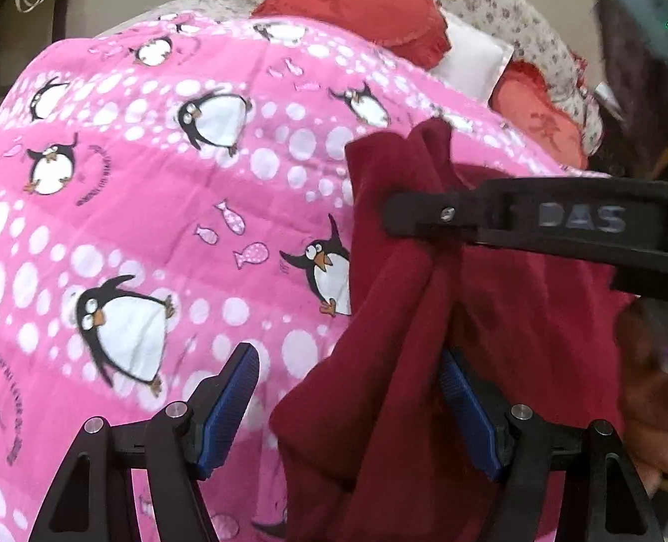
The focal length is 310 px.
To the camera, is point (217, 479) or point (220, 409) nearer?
point (220, 409)

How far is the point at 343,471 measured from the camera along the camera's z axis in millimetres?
103

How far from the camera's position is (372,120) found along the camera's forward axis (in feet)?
0.677

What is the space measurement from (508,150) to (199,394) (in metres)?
0.328

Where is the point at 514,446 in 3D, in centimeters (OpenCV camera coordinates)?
(4.6, 4.5, 6.0)

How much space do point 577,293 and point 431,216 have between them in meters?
0.175

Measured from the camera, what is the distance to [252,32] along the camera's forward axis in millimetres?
209

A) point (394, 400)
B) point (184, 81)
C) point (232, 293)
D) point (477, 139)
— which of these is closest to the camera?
point (394, 400)

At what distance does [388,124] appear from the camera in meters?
0.211

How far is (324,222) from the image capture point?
18.4 cm

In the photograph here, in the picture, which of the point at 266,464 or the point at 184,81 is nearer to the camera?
the point at 266,464

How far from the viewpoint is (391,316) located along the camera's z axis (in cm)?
10.9

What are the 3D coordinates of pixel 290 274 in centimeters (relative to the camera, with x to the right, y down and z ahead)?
(-2.4, 0.2, 16.6)

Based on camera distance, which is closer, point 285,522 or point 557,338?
point 285,522

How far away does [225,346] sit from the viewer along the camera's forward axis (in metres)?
0.135

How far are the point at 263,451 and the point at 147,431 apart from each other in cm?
6.7

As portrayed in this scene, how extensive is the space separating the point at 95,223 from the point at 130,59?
0.159 metres

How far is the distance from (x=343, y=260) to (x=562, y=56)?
3.499 feet

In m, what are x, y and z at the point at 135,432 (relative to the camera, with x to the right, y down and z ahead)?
(-0.057, 0.045, 0.065)

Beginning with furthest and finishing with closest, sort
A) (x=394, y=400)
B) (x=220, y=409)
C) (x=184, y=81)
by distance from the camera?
1. (x=184, y=81)
2. (x=394, y=400)
3. (x=220, y=409)

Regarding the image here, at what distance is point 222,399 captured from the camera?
8.1 centimetres

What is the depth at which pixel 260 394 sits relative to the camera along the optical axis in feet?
0.428

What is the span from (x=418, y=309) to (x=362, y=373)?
3.1cm
